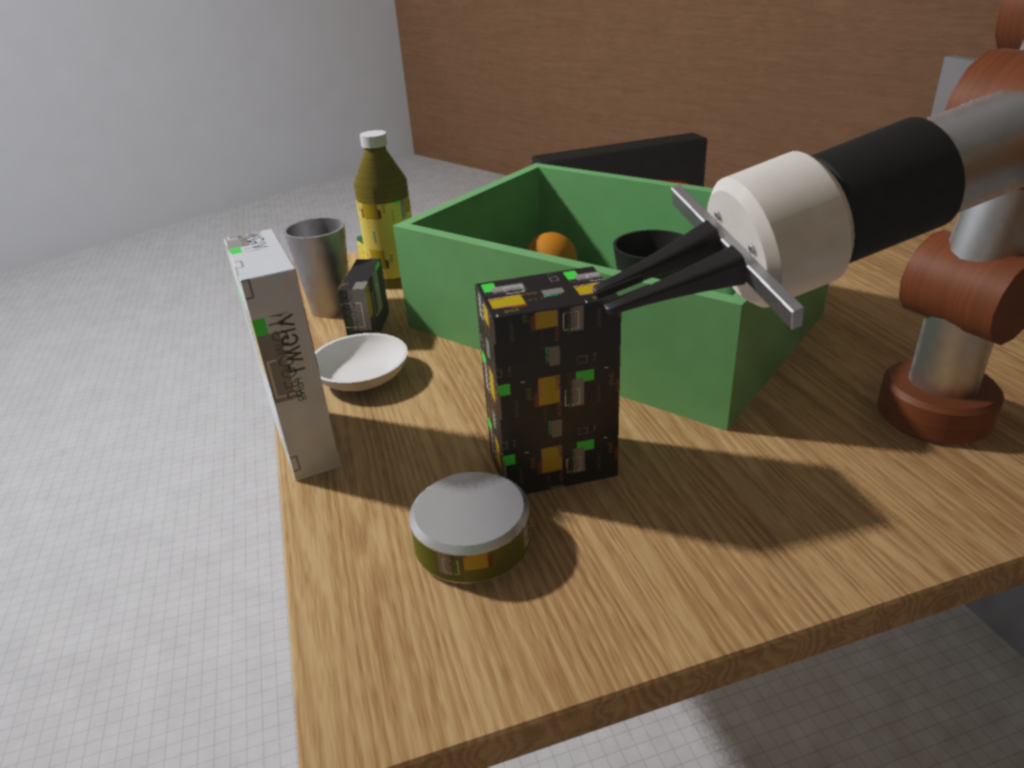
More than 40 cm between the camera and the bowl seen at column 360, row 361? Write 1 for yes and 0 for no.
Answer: 1
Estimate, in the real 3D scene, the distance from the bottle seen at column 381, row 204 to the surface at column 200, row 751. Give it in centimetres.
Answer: Approx. 98.9 cm.
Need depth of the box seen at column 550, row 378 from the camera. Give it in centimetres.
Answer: Approx. 52.1 cm.
